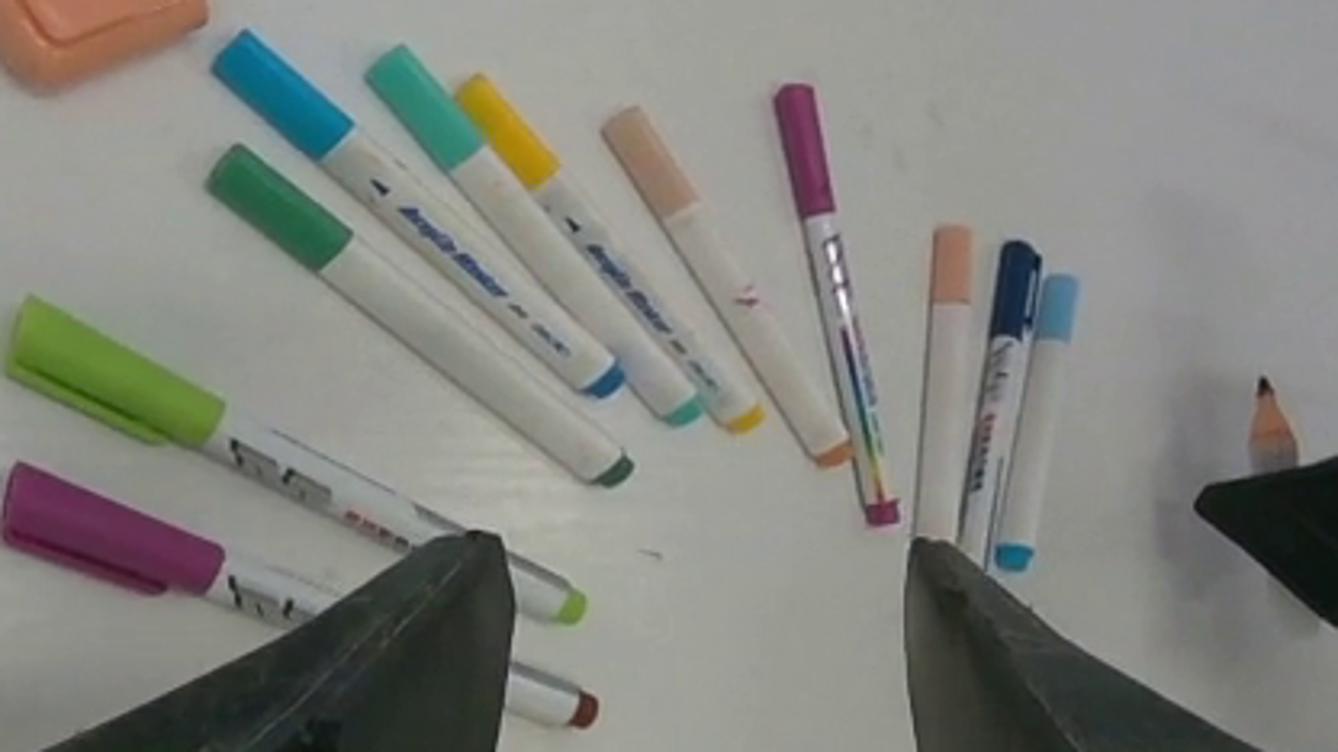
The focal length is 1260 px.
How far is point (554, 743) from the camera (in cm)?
30.7
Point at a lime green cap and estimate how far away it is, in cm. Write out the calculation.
Location: (59, 358)
Opposite edges: (14, 331), (208, 439)
Span in the image = √((208 − 14)² + (439 − 331)²) = 222 px
Real span ≈ 4.0 cm
Depth = focal length × real span ÷ span in the image = 1260 × 4.0 ÷ 222 = 22.7 cm
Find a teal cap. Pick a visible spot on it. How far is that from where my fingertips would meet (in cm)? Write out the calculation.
Where the fingertips would meet: pixel (702, 557), depth ≈ 15.0 cm
Teal cap: pixel (400, 78), depth ≈ 29.8 cm
Ahead = object depth − fingertip depth = 29.8 − 15.0 = 14.8 cm
Right of the fingertips ≈ -7.6 cm
Down from the fingertips ≈ -9.7 cm
Distance = √(ahead² + right² + down²) = √(14.8² + (-7.6)² + (-9.7)²) = 19.3 cm
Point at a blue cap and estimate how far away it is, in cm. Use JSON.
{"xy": [252, 69], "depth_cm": 27.2}
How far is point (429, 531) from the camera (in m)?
0.28
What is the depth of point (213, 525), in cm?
25.9
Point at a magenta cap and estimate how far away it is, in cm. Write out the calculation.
Location: (53, 519)
Opposite edges: (5, 499), (209, 586)
Span in the image = √((209 − 5)² + (586 − 499)²) = 222 px
Real span ≈ 4.0 cm
Depth = focal length × real span ÷ span in the image = 1260 × 4.0 ÷ 222 = 22.7 cm
